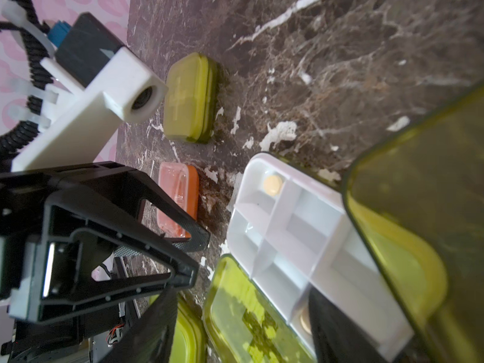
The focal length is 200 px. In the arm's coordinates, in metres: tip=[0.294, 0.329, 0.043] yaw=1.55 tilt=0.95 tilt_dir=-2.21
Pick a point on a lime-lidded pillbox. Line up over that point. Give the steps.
Lime-lidded pillbox: pixel (192, 77)
Spot straight below the gripper: (270, 285)
Error right in the image ≈ -0.082 m
Error up in the image ≈ 0.133 m
Image right, in the arm's axes = (cos(yaw), sin(yaw)) = (cos(1.55), sin(1.55)) = (0.021, 1.000)
Image up, in the arm's axes = (-sin(yaw), cos(yaw)) = (-1.000, 0.021)
Move = error right × image right + error up × image up = -0.082 × (0.021, 1.000) + 0.133 × (-1.000, 0.021) = (-0.135, -0.079) m
New position = tip + move = (0.294, 0.329) + (-0.135, -0.079) = (0.159, 0.250) m
Distance to move = √((-0.135)² + (-0.079)²) = 0.156 m
Lined up already (within 0.02 m)? 0.156 ≥ 0.02, so no
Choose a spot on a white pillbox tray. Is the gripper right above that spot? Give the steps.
White pillbox tray: pixel (272, 227)
Spot straight below the gripper: (270, 285)
Error right in the image ≈ 0.000 m
Error up in the image ≈ 0.028 m
Image right, in the arm's axes = (cos(yaw), sin(yaw)) = (cos(1.55), sin(1.55)) = (0.021, 1.000)
Image up, in the arm's axes = (-sin(yaw), cos(yaw)) = (-1.000, 0.021)
Move = error right × image right + error up × image up = 0.000 × (0.021, 1.000) + 0.028 × (-1.000, 0.021) = (-0.028, 0.001) m
New position = tip + move = (0.294, 0.329) + (-0.028, 0.001) = (0.266, 0.330) m
Distance to move = √((-0.028)² + 0.001²) = 0.028 m
Lined up (within 0.02 m)? 0.028 ≥ 0.02, so no
